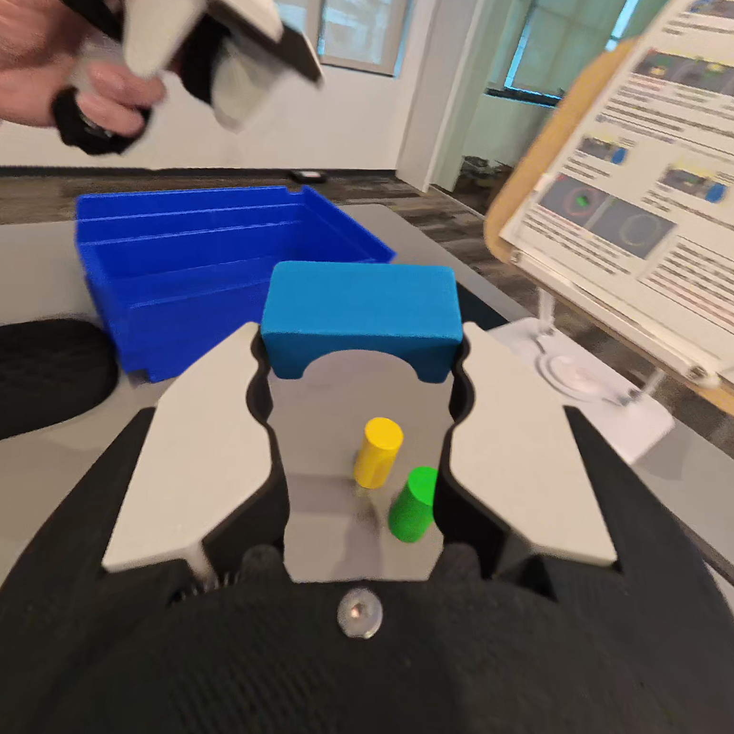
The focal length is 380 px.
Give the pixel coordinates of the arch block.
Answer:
(361, 318)

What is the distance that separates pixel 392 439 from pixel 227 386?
8.66 inches

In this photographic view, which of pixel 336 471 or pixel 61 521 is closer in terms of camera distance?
pixel 61 521

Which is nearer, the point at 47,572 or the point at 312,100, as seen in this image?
the point at 47,572

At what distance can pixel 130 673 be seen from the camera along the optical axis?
0.047 metres

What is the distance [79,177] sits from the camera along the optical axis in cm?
220.7

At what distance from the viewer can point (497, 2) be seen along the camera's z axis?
2655 millimetres

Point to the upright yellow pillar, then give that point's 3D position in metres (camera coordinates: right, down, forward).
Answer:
[377,451], at (0.008, 0.064, 0.299)

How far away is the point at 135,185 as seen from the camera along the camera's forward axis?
2255 mm

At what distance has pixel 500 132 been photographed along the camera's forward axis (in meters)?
3.892

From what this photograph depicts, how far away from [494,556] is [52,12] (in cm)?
27.5

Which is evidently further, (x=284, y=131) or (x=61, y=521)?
(x=284, y=131)

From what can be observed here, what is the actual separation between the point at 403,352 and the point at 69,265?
0.531 meters

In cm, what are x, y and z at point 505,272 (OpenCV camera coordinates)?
(88.7, -61.6, 243.6)

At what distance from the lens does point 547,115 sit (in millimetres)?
4145

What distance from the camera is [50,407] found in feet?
1.034

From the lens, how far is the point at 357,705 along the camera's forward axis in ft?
0.148

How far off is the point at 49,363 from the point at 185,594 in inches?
14.90

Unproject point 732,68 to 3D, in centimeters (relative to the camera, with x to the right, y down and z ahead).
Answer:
(30.2, -24.8, 30.4)
